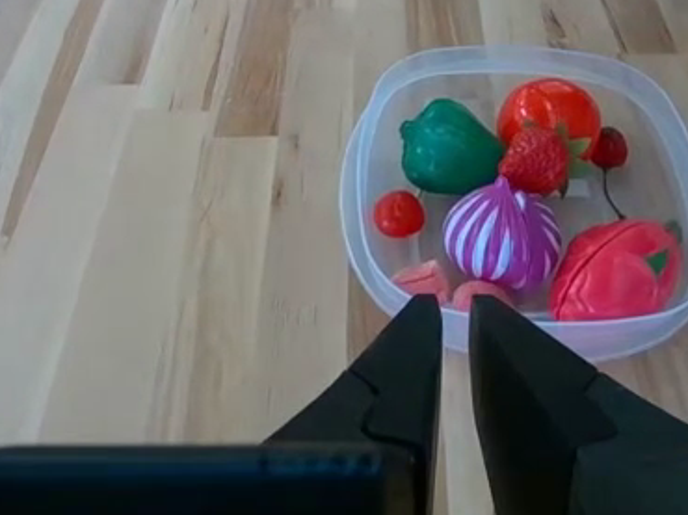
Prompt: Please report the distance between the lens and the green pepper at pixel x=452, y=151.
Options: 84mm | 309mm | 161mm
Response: 309mm

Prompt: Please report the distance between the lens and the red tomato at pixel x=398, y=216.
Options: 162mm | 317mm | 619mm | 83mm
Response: 317mm

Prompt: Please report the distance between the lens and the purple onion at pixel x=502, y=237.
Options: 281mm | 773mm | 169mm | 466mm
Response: 281mm

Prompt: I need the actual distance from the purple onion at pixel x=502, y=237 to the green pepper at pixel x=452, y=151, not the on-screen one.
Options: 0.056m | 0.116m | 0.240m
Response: 0.056m

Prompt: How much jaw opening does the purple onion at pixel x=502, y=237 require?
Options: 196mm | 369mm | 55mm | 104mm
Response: 55mm

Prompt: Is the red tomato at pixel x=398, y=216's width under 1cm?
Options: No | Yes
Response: No

